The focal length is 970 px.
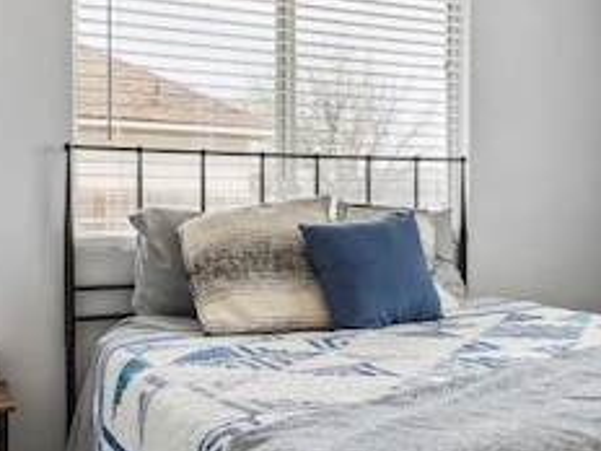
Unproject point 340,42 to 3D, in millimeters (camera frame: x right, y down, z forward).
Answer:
(172, -752, 4008)

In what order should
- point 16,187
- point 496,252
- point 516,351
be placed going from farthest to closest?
point 496,252 > point 16,187 > point 516,351

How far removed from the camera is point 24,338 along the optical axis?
350cm

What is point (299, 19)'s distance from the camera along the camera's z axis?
394 centimetres

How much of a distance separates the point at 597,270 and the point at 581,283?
0.12 meters

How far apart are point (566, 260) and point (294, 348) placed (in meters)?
2.08

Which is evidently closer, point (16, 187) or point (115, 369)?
point (115, 369)

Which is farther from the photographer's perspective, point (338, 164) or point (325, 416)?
point (338, 164)

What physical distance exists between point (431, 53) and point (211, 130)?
1.05 meters

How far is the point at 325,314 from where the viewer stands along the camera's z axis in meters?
3.11

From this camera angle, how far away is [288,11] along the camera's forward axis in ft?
12.8

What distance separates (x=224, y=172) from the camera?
381cm

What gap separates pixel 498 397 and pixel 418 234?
1.51m

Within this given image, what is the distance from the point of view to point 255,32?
3.87 m

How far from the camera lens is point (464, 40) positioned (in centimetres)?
419

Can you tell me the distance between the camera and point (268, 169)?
12.7 ft

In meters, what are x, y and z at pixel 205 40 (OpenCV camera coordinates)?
(-0.34, -0.70, 3.79)

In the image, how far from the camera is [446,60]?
13.8 feet

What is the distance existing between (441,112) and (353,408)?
2548 millimetres

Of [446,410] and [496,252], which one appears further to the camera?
[496,252]

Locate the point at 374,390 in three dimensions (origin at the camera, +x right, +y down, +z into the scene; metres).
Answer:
(0.16, 0.36, 2.12)

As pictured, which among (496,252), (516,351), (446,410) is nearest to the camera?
(446,410)

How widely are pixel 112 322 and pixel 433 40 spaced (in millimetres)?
1779
